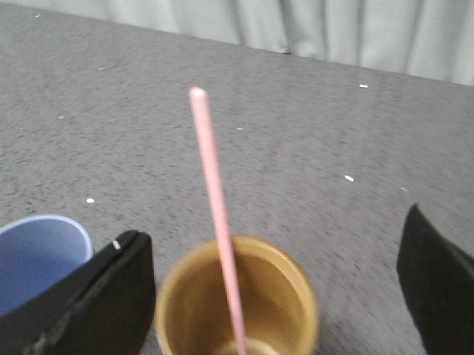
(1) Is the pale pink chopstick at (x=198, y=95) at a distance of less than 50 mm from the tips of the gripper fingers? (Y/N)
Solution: N.
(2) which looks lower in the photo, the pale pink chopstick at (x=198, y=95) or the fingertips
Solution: The fingertips.
